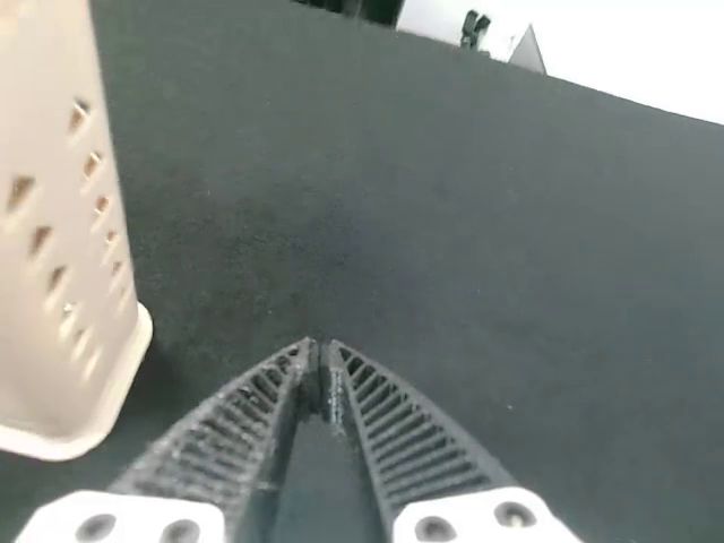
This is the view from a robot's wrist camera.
- farther from camera (the surface at <182, 341> vs the surface at <482, 19>): surface at <482, 19>
- viewer distance to the surface at <210, 304> (millimeters): 254
- true distance the surface at <182, 341> to the surface at <210, 304> (millimeters): 23
- the surface at <578, 381> z distance from camera (millimeters): 274
- depth to the surface at <278, 44> (millimeters): 397
- camera-nearest of the surface at <316, 70> and the surface at <368, 244>: surface at <368, 244>
- spatial distance the surface at <368, 244> to the surface at <578, 381> (millimeters): 136
